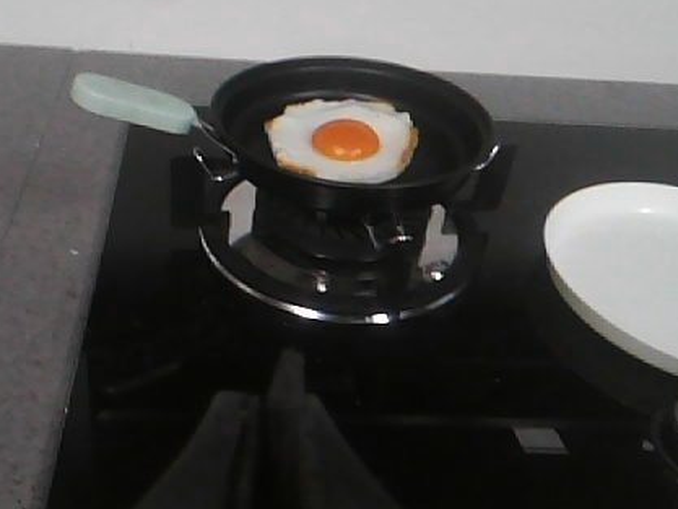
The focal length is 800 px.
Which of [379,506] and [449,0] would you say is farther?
[449,0]

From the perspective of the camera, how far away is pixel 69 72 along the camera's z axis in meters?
0.666

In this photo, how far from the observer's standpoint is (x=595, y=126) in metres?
0.690

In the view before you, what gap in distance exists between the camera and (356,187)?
0.404m

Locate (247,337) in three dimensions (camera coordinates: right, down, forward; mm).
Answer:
(-50, 45, 433)

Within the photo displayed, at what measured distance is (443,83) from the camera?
0.516 metres

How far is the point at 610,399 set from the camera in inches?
17.01

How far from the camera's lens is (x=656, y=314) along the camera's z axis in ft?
1.586

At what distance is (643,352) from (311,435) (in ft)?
1.241

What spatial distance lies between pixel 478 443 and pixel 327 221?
14.8 cm

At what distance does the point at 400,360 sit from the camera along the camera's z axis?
433 mm

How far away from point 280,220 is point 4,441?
0.636 feet

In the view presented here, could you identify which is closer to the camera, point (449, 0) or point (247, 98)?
point (247, 98)

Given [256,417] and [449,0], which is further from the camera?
[449,0]

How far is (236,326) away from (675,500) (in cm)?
23.1

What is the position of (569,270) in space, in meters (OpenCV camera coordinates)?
(0.139, 0.010, 0.497)

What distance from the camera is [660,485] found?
0.390m

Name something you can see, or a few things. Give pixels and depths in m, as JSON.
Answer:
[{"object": "black frying pan", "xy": [449, 132], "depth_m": 0.503}, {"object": "plate", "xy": [675, 277], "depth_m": 0.519}, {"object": "pale green handle", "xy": [130, 104], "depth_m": 0.401}]
